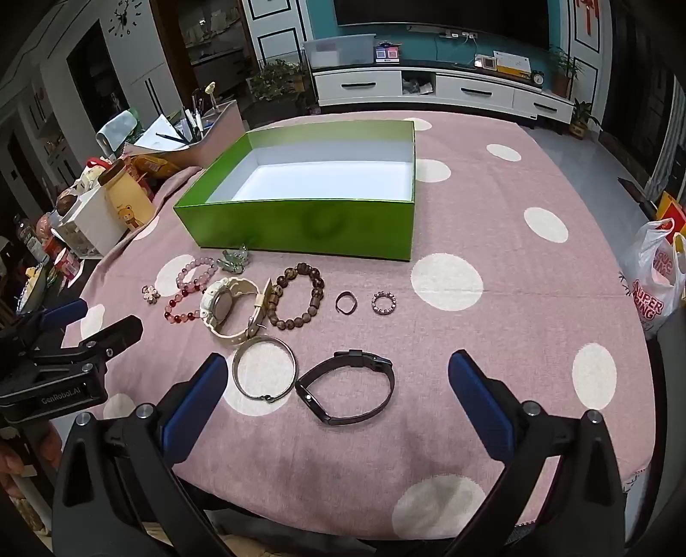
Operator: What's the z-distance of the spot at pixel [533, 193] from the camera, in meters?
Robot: Close to 0.303 m.
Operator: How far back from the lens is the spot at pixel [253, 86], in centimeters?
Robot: Around 155.2 cm.
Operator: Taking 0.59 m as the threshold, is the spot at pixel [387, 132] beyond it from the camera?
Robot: No
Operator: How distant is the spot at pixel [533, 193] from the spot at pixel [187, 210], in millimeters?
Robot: About 474 mm.
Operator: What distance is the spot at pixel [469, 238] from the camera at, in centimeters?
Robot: The depth is 26.8 cm.
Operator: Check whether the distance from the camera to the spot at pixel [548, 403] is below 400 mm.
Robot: Yes
